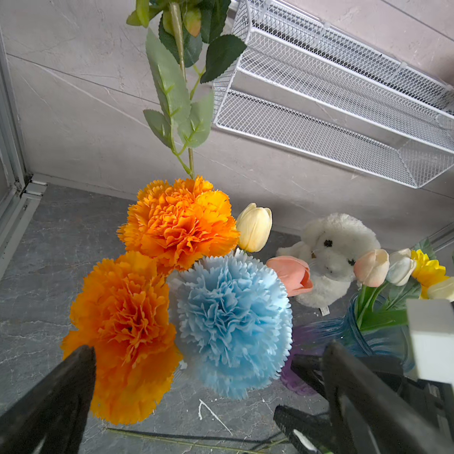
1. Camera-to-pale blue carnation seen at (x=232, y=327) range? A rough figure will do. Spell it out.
Five inches.
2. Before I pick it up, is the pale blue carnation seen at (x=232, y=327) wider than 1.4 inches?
Yes.
